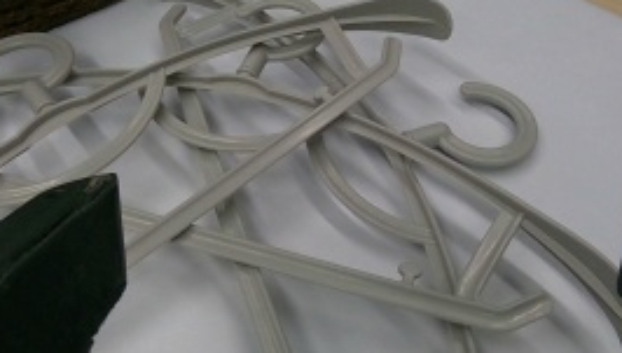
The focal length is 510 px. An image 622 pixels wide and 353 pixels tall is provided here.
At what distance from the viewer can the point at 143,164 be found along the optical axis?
0.292 m

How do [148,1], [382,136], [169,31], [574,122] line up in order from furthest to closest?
[148,1] → [169,31] → [574,122] → [382,136]

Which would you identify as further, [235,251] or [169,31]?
[169,31]

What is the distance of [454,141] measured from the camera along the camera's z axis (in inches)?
11.53

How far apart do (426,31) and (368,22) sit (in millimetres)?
37

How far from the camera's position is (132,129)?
0.270m

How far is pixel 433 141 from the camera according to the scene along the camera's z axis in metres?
0.294

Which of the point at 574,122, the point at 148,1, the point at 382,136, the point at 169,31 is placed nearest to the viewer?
the point at 382,136

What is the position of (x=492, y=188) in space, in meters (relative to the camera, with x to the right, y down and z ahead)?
(0.094, 0.006, 0.263)

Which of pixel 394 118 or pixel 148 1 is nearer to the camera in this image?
pixel 394 118

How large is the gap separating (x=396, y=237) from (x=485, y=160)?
0.072 meters

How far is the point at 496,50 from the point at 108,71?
0.264 m

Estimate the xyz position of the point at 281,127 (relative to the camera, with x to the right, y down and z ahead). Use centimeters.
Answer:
(-1.7, -3.0, 30.7)

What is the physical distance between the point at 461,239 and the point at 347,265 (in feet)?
0.200

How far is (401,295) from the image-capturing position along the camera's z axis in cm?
22.8

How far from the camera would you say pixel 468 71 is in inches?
13.26

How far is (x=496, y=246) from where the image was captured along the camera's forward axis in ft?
0.833

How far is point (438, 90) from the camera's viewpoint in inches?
12.83

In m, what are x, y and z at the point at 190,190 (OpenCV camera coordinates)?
(-0.066, 0.007, 0.282)

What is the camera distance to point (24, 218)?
74 mm

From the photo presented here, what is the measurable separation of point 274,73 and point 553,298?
8.27 inches

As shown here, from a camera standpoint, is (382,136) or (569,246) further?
(382,136)

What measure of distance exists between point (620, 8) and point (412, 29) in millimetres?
230
